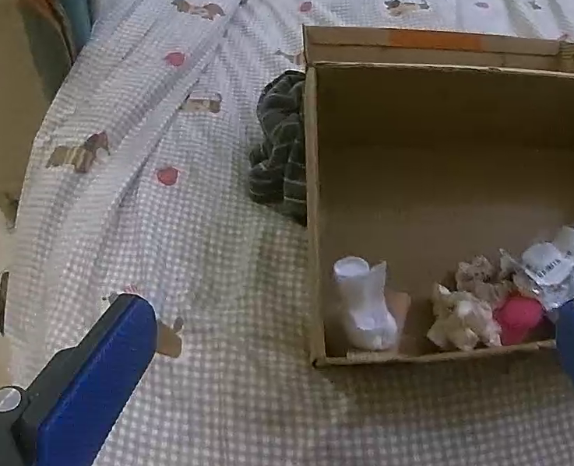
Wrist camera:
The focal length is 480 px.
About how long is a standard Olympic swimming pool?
An Olympic swimming pool is 50 metres long.

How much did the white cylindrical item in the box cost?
The photo can't show what it cost, so I can't tell.

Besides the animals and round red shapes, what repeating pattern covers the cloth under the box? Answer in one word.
Checked

Say the depth of the cardboard box at column 487, row 165. Measure in centimetres. Number only.
38.0

How far off is the point at column 129, row 261 from whoever took this picture? Measure in centimetres. Number only.
38.1

The point at column 366, row 303: less than 38 cm from camera? (yes/no)
Yes.

I want to know how far the point at column 561, row 139 is from the camera. Measure in centimetres. Number only.
37.1

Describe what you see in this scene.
An open cardboard box sits on a patterned cloth, with a white item, crumpled pale pieces, something pink and some clear plastic inside it. A dark, bunched-up cloth lies against the box's left side. Blue gripper fingers show at the edges of the view.

